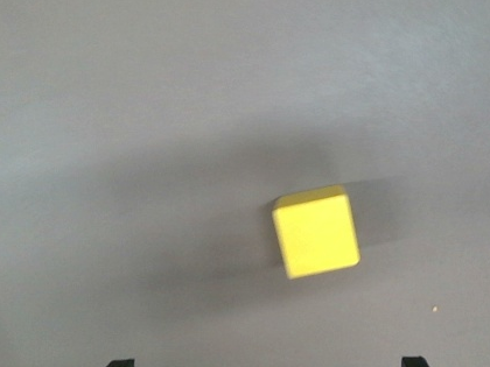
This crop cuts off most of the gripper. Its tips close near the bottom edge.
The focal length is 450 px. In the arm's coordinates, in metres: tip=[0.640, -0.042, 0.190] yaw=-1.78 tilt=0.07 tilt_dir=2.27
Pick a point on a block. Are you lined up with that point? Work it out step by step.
Block: at (315, 231)
Where the gripper would land: (290, 253)
Offset right in the image ~ 0.017 m
Offset up in the image ~ 0.015 m
Image right, in the arm's axes = (cos(yaw), sin(yaw)) = (cos(-1.78), sin(-1.78)) = (-0.208, -0.978)
Image up, in the arm's axes = (-sin(yaw), cos(yaw)) = (0.978, -0.208)
Move = offset right * image right + offset up * image up = 0.017 * (-0.208, -0.978) + 0.015 * (0.978, -0.208) = (0.011, -0.020) m
Target = tip + move = (0.640, -0.042) + (0.011, -0.020) = (0.651, -0.062) m
Distance to move = sqrt(0.011**2 + (-0.020)**2) = 0.023 m
Lined up (within 0.02 m)? 0.023 >= 0.02, so no
